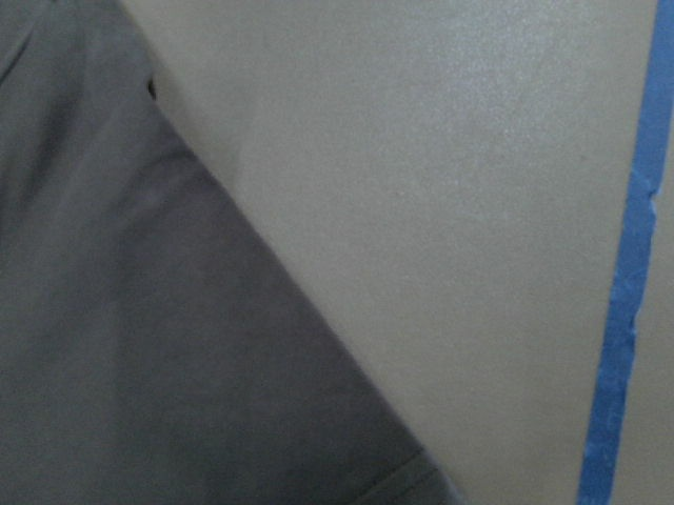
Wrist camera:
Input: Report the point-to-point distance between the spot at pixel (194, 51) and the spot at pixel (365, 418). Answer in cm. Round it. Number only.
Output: 13
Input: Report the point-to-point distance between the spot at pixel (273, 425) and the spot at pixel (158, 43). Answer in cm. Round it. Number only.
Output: 13
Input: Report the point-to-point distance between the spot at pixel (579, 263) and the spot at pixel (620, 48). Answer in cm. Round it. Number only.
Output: 7
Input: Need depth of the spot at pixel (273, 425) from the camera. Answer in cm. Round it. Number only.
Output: 15
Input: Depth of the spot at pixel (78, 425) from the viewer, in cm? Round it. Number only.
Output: 16
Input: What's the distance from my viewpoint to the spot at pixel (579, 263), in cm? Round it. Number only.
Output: 15
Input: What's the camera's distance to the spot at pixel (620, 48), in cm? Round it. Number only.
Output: 16
